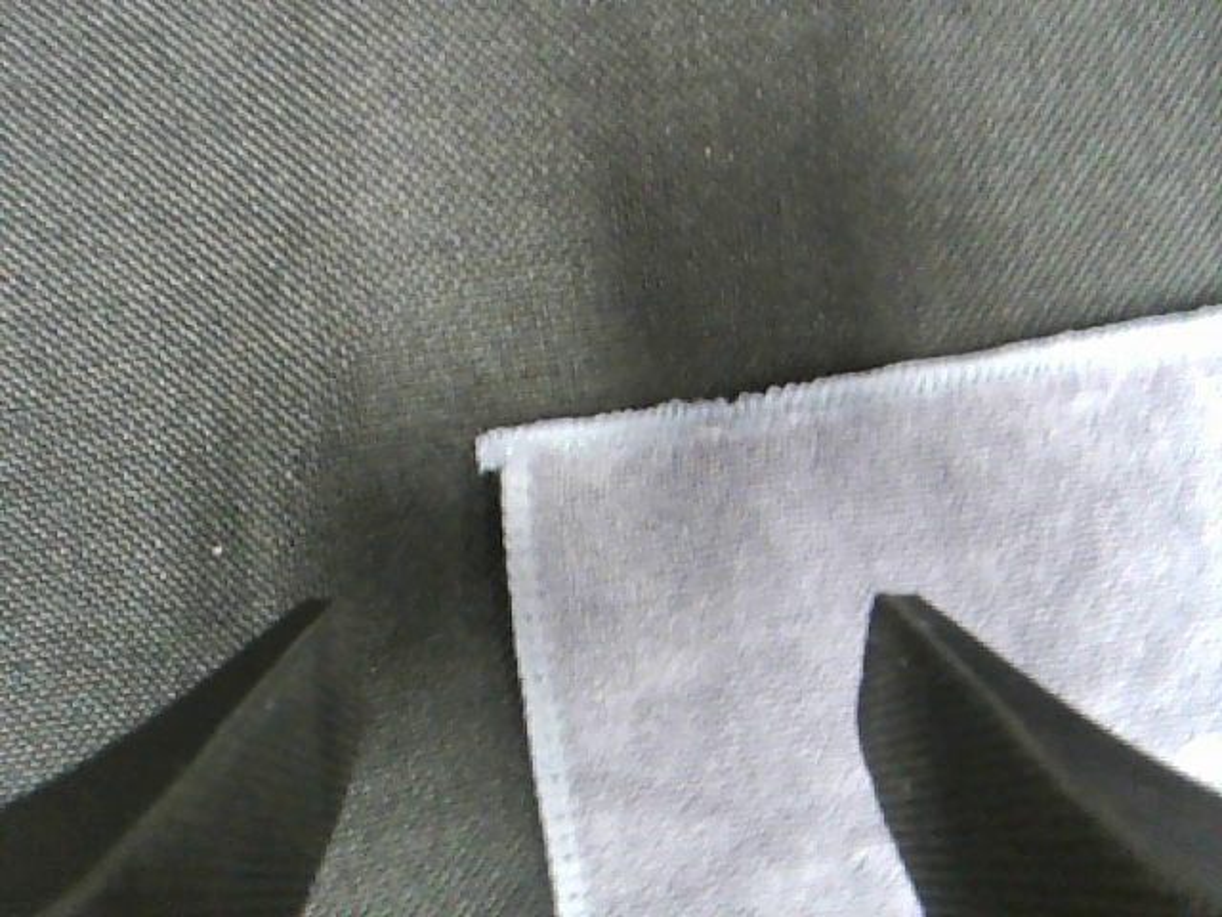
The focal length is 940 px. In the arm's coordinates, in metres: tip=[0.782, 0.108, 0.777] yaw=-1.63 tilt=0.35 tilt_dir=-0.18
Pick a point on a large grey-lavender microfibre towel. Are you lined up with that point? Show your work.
Large grey-lavender microfibre towel: pixel (701, 549)
Going straight down, the gripper lands at: (594, 604)
Offset right in the picture ~ 0.017 m
Offset up in the picture ~ 0.009 m
Picture right, in the arm's axes = (cos(yaw), sin(yaw)) = (cos(-1.63), sin(-1.63)) = (-0.059, -0.998)
Picture up, in the arm's axes = (-sin(yaw), cos(yaw)) = (0.998, -0.059)
Move = offset right * picture right + offset up * picture up = 0.017 * (-0.059, -0.998) + 0.009 * (0.998, -0.059) = (0.008, -0.017) m
Target = tip + move = (0.782, 0.108) + (0.008, -0.017) = (0.790, 0.091) m
Distance to move = sqrt(0.008**2 + (-0.017)**2) = 0.019 m
Lined up (within 0.02 m)? 0.019 < 0.02, so yes
